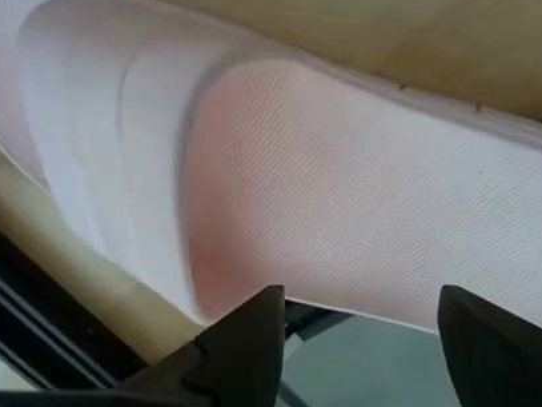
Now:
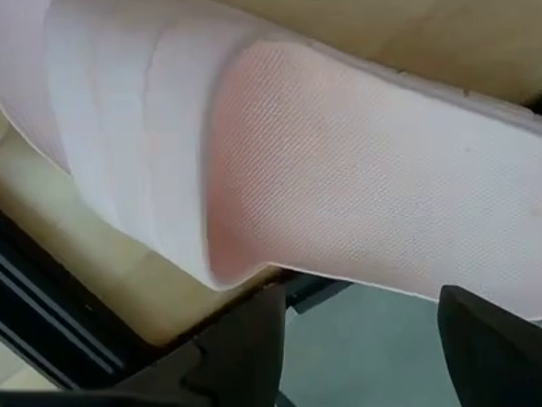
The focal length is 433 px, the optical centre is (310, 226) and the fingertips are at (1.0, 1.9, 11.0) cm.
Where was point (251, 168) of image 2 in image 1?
[243, 193]
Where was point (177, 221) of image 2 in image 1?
[156, 246]
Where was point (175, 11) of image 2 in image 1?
[153, 28]
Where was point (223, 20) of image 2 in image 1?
[205, 38]
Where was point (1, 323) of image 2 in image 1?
[2, 346]
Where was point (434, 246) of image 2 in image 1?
[444, 277]
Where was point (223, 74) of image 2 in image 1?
[202, 96]
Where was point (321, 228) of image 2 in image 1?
[319, 258]
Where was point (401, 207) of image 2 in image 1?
[408, 235]
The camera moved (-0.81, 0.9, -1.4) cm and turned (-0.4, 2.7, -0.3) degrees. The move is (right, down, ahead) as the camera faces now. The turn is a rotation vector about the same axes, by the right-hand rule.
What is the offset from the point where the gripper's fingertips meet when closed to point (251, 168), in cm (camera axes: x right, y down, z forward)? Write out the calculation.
Match in image 1: (243, 193)
Lens distortion: small
Corrected for the turn = (243, 193) rotated by (0.4, -2.7, 0.3) degrees = (222, 189)
Shift in x = 222 - 251 = -29 px
Pixels from centre = 222 - 310 = -88 px
Depth = (focal length * move right - pixels from centre * move ahead) / shift = (433 * (-0.81) - (-88) * (-1.4)) / (-29) = (-350.73 - 123.2) / (-29) = -473.93 / (-29) = 16.3 cm
Right of the camera = (x - centre x) * depth / focal length = (251 - 310) * 16.3 / 433 = -2.2 cm
Down from the camera = (y - centre y) * depth / focal length = (168 - 226) * 16.3 / 433 = -2.2 cm
From the fingertips = (right, down, depth) - fingertips = (-2.2, -2.2, 16.3) - (1.0, 1.9, 11.0) = (-3.2, -4.1, 5.3) cm
Between the fingers? no
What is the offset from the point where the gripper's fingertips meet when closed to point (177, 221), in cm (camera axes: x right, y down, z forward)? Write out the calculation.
Match in image 1: (156, 246)
Lens distortion: small
Corrected for the turn = (156, 246) rotated by (0.4, -2.7, 0.3) degrees = (133, 242)
Shift in x = 133 - 177 = -44 px
Pixels from centre = 133 - 310 = -177 px
Depth = (focal length * move right - pixels from centre * move ahead) / shift = (433 * (-0.81) - (-177) * (-1.4)) / (-44) = (-350.73 - 247.8) / (-44) = -598.53 / (-44) = 13.6 cm
Right of the camera = (x - centre x) * depth / focal length = (177 - 310) * 13.6 / 433 = -4.2 cm
Down from the camera = (y - centre y) * depth / focal length = (221 - 226) * 13.6 / 433 = -0.2 cm
From the fingertips = (right, down, depth) - fingertips = (-4.2, -0.2, 13.6) - (1.0, 1.9, 11.0) = (-5.2, -2.1, 2.6) cm
Between the fingers? no
